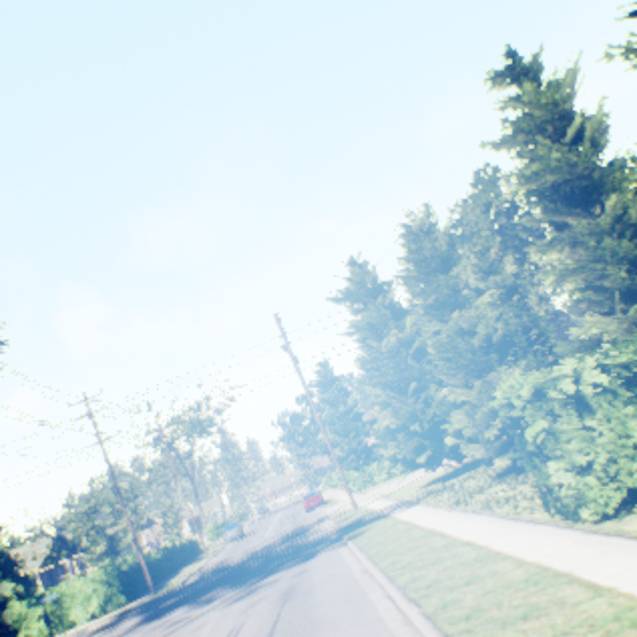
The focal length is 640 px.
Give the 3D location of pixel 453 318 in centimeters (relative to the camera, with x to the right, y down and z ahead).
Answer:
(465, 12, 2262)

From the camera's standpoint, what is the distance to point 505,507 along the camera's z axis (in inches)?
653

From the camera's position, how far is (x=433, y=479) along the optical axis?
35.4m

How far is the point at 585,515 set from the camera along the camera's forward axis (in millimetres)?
11030

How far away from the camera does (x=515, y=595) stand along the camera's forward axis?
8.56 metres

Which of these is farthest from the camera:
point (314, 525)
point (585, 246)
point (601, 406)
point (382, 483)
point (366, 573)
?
point (382, 483)

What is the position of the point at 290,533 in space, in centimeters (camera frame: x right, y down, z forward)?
(-178, 1344, 3878)

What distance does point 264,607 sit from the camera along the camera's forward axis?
16.2m

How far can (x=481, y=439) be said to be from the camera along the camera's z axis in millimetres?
21616

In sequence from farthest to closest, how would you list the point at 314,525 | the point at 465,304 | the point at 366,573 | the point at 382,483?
1. the point at 382,483
2. the point at 314,525
3. the point at 465,304
4. the point at 366,573

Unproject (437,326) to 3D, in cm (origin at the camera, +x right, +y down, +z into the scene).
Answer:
(420, 40, 2318)

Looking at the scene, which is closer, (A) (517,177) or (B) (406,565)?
(B) (406,565)

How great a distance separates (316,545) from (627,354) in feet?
58.2

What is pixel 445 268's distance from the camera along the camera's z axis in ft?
78.6

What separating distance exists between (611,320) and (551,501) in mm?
8705

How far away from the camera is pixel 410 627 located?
943cm

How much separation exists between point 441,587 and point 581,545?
2.39 meters

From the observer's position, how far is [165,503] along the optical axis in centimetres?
6799

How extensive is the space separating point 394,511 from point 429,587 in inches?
602

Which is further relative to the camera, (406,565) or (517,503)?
(517,503)

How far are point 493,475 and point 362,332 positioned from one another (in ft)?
34.9

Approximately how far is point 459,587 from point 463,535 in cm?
455

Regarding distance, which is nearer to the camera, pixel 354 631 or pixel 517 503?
pixel 354 631
